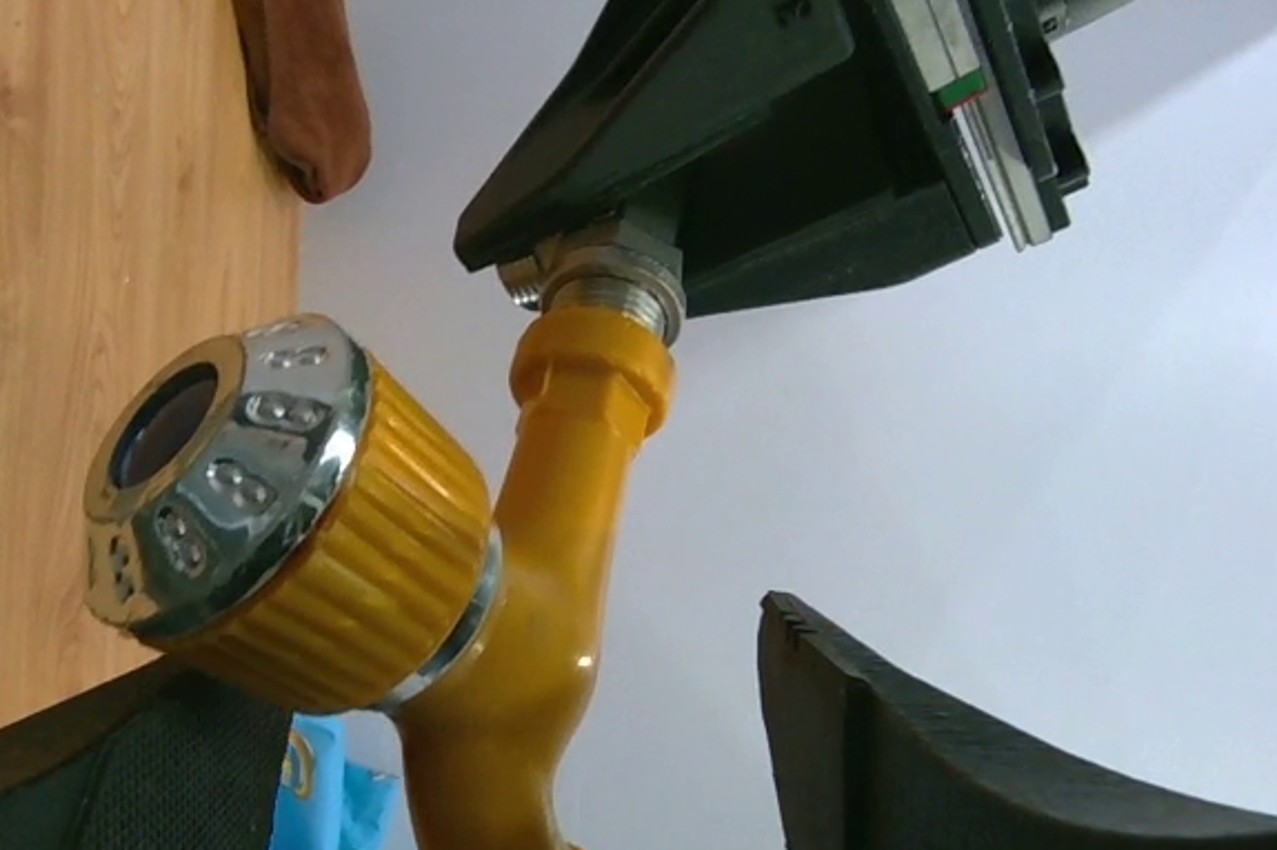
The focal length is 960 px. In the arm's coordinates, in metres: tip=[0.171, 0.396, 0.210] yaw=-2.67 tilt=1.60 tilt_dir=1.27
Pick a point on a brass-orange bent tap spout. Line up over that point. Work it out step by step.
Brass-orange bent tap spout: at (538, 671)
Spot straight below the gripper: left of the picture
Offset right in the picture ~ 0.030 m
Offset up in the picture ~ 0.002 m
Picture right, in the arm's axes = (cos(yaw), sin(yaw)) = (cos(-2.67), sin(-2.67)) = (-0.891, -0.454)
Picture up, in the arm's axes = (-sin(yaw), cos(yaw)) = (0.454, -0.891)
Move = offset right * picture right + offset up * picture up = 0.030 * (-0.891, -0.454) + 0.002 * (0.454, -0.891) = (-0.026, -0.015) m
New position = tip + move = (0.171, 0.396) + (-0.026, -0.015) = (0.145, 0.381) m
Length of the move = sqrt((-0.026)**2 + (-0.015)**2) = 0.030 m
Already lined up (within 0.02 m)? 0.030 >= 0.02, so no
